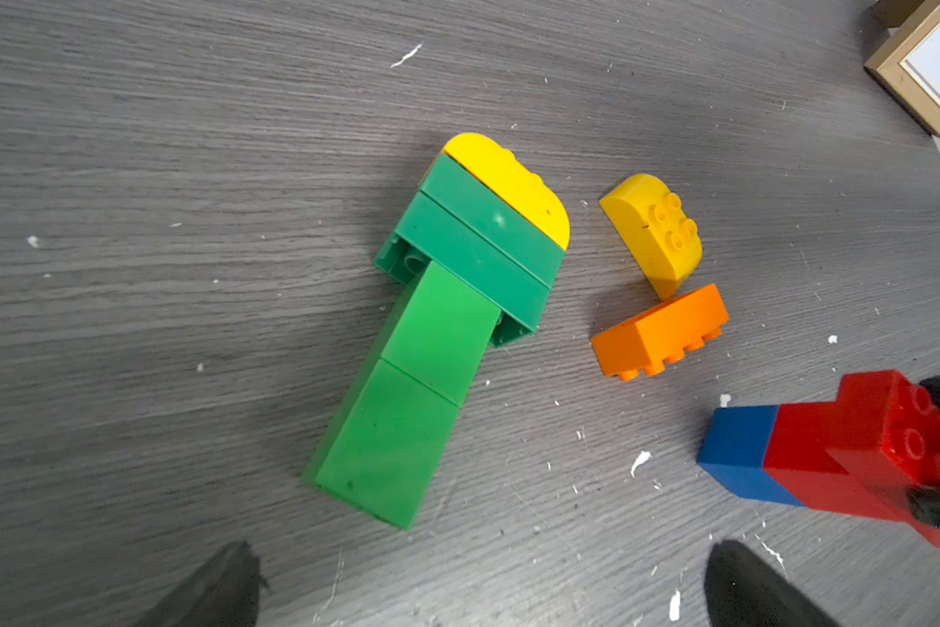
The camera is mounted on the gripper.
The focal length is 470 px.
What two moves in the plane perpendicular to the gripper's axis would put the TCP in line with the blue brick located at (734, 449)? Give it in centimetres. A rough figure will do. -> 13 centimetres to the right, 7 centimetres down
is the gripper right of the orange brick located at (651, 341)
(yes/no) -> no
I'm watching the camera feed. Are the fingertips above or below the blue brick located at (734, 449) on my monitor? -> below
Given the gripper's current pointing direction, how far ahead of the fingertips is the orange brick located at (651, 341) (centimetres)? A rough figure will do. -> 11 centimetres
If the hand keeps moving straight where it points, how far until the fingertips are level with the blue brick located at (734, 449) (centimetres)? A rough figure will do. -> 11 centimetres
